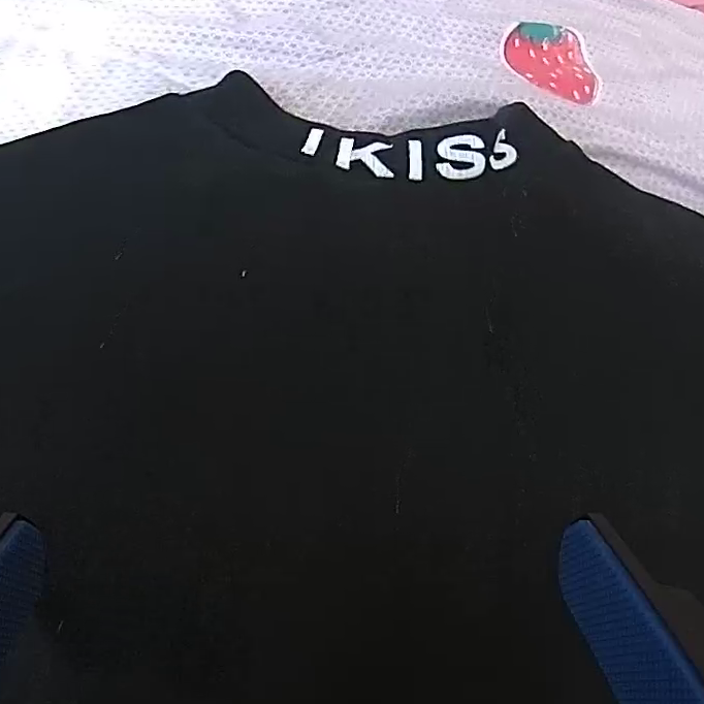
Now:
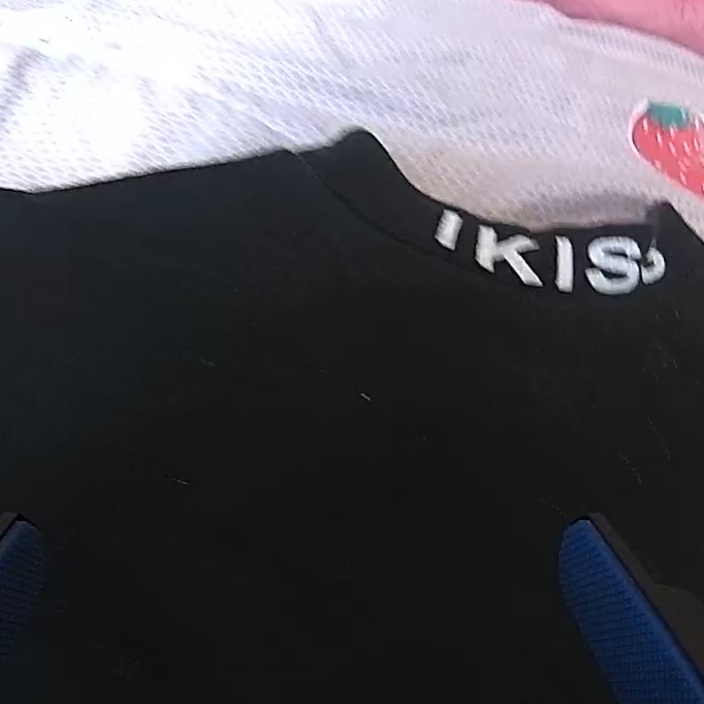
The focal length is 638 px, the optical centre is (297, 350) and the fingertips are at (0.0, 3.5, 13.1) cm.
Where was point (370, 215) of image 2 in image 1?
[244, 136]
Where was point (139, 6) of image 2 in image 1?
out of view
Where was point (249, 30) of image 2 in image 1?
[156, 0]
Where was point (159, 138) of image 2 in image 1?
[80, 98]
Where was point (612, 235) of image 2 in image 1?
[460, 133]
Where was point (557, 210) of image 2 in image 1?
[417, 118]
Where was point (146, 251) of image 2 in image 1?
[67, 183]
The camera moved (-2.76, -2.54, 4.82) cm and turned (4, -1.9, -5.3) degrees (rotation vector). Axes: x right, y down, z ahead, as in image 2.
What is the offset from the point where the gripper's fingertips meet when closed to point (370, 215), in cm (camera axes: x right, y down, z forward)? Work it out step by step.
In image 1: (244, 136)
Lens distortion: small
Without the rotation = (244, 136) rotated by (-4, 1.9, 5.3) degrees = (284, 182)
Disparity in x = 284 - 370 = -86 px
Pixels from centre = 284 - 297 = -13 px
Depth = (focal length · move right - pixels from centre · move ahead) / disparity = (638 · (-2.76) - (-13) · 4.82) / (-86) = (-1760.88 - (-62.66)) / (-86) = -1698.22 / (-86) = 19.7 cm
Right of the camera = (x - centre x) · depth / focal length = (370 - 297) · 19.7 / 638 = 2.3 cm
Down from the camera = (y - centre y) · depth / focal length = (215 - 350) · 19.7 / 638 = -4.2 cm
From the fingertips = (right, down, depth) - fingertips = (2.3, -4.2, 19.7) - (0.0, 3.5, 13.1) = (2.3, -7.7, 6.6) cm
Would the fingertips close on that exact spot? no
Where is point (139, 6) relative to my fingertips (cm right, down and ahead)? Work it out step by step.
In image 1: out of view, so can't triangulate
Estimated depth ≈ 27.2 cm
Right of the camera ≈ -7.7 cm
Down from the camera ≈ -16.8 cm
From the fingertips = (right, down, depth) - fingertips = (-7.7, -16.8, 27.2) - (0.0, 3.5, 13.1) = (-7.7, -20.3, 14.1) cm
Would the fingertips close on that exact spot? no
